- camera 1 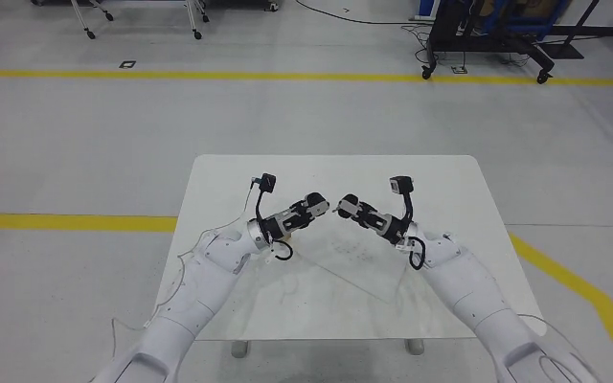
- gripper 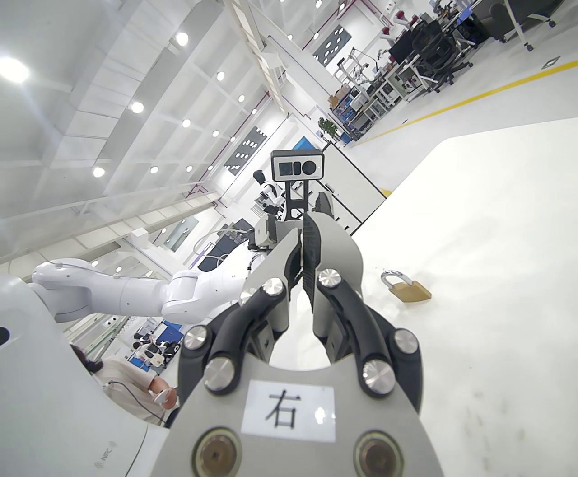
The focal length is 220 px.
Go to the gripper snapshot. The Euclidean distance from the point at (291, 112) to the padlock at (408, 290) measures 728 cm.
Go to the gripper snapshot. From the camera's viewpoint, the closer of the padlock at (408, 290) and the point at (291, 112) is the padlock at (408, 290).
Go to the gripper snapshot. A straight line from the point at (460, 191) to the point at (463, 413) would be 33 cm long.
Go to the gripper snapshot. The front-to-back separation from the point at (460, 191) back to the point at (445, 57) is 331 cm.
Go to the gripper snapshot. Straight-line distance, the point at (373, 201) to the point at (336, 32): 634 cm.
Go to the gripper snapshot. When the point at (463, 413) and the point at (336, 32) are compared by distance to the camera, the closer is the point at (463, 413).
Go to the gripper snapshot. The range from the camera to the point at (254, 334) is 8 cm.
